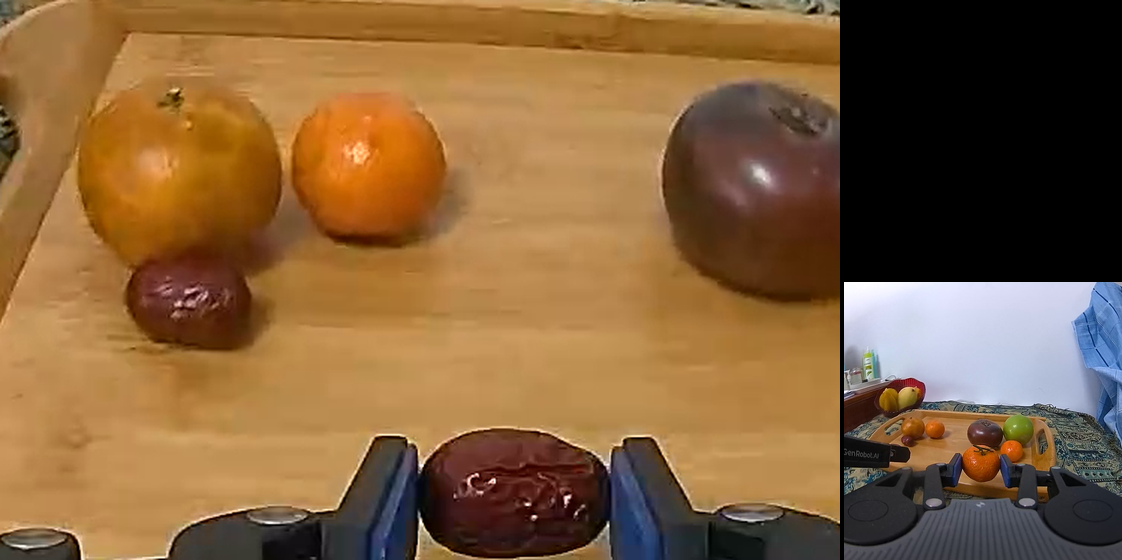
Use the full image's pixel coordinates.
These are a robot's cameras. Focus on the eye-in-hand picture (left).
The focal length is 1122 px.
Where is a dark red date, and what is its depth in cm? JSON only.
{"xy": [515, 491], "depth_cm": 14.0}
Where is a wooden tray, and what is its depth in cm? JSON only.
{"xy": [527, 361], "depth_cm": 27.5}
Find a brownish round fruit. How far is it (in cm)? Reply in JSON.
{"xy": [178, 170], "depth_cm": 26.3}
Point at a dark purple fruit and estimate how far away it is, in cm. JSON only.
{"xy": [774, 188], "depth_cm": 28.1}
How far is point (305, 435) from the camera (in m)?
0.25
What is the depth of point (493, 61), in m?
0.40
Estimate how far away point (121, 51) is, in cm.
38.3
